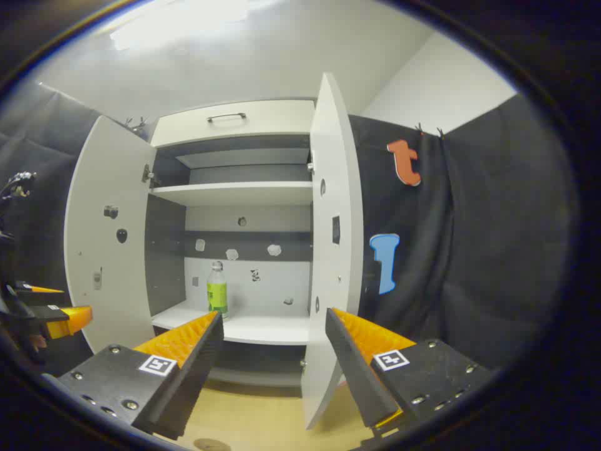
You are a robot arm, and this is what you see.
Between the spot at 270,129 and the spot at 236,256, the more distant from the lens is the spot at 236,256.
The spot at 419,334 sits 81 cm from the camera.
The front-to-back separation from the spot at 163,135 back to the spot at 428,258 is 37 cm.
Looking through the camera, the spot at 430,198 is about 85 cm away.
